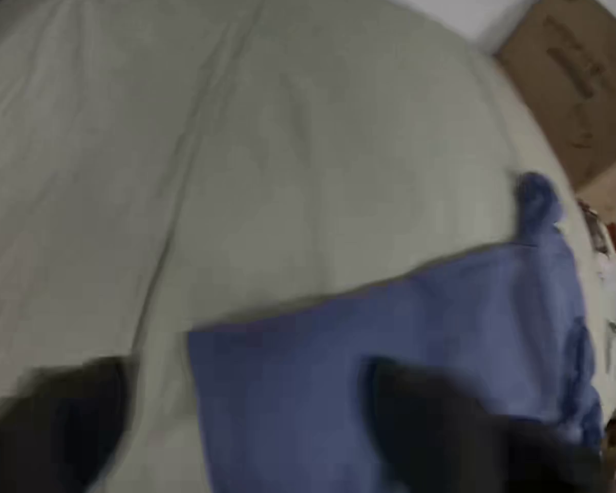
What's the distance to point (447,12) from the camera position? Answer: Looking through the camera, point (447,12) is about 27.1 inches away.
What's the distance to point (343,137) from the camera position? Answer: Looking through the camera, point (343,137) is about 10.7 inches away.
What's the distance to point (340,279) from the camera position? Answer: Looking through the camera, point (340,279) is about 8.4 inches away.
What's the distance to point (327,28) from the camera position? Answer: Looking through the camera, point (327,28) is about 14.4 inches away.
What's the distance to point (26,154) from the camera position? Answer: Looking through the camera, point (26,154) is about 6.0 inches away.
